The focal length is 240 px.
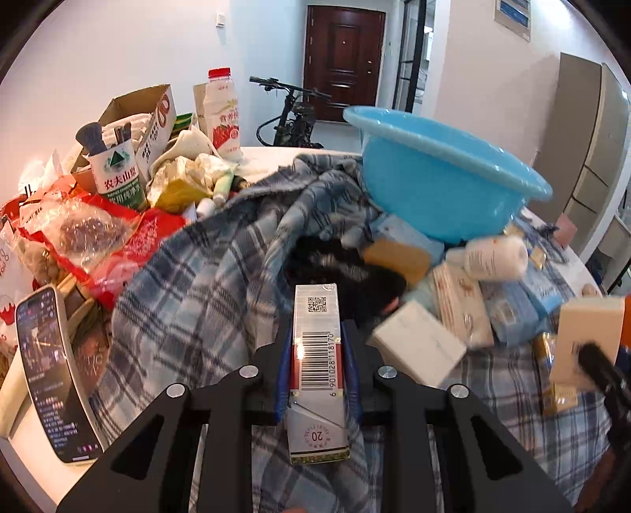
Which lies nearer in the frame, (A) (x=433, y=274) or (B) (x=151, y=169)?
(A) (x=433, y=274)

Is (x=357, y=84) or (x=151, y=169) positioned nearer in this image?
(x=151, y=169)

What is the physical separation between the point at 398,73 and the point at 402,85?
0.363 meters

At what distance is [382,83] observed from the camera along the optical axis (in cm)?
279.2

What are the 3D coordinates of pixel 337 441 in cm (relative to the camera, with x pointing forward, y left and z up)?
(7.8, -0.9, -7.2)

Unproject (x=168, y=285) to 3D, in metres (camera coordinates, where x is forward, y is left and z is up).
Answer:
(0.164, 0.114, -0.017)

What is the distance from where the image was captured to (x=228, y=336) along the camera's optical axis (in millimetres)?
141

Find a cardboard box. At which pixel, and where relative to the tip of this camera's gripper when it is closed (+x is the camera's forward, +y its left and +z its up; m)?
(138, 126), offset (0.127, 0.275, 0.249)

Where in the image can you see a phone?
(55, 374)

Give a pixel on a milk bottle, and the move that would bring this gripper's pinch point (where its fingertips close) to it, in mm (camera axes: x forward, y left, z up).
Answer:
[222,115], offset (206, 157, 289)

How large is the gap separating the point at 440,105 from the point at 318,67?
9.124 feet

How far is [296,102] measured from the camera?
144.3cm

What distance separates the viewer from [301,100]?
125.44 inches

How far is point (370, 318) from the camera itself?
16.8 centimetres

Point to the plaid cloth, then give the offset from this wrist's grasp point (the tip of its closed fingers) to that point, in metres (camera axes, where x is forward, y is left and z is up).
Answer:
(196, 284), offset (0.046, 0.093, 0.018)

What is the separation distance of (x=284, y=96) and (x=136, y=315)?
9.193ft

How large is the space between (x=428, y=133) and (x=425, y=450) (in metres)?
0.462

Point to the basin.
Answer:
(441, 185)

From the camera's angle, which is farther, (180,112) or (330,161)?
(180,112)

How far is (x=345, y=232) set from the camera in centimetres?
24.6

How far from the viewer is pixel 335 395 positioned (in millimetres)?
89

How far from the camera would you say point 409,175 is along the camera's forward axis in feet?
0.713
